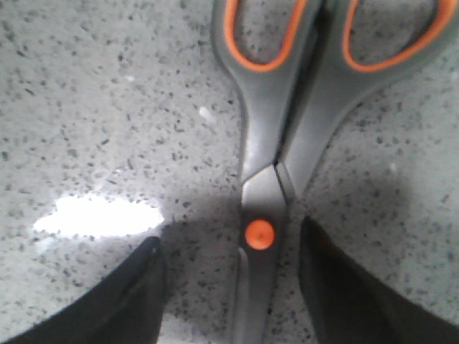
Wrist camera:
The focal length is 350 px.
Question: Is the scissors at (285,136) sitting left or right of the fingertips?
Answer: Right

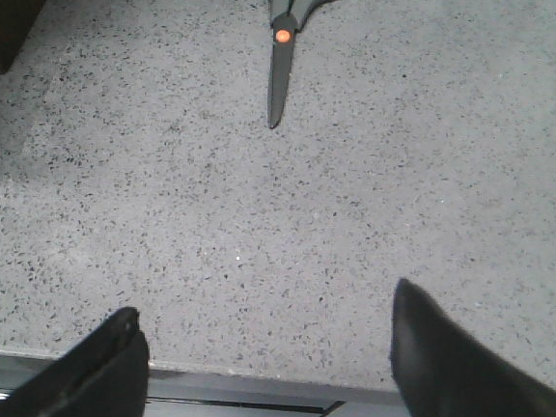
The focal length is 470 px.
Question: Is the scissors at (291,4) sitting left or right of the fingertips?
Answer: Right

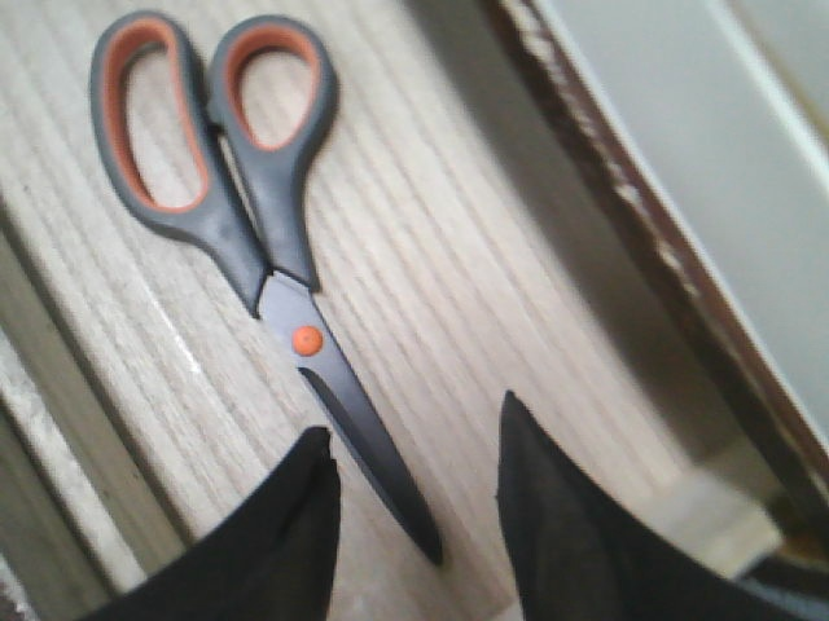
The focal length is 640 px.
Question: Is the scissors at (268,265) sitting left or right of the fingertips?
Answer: Left

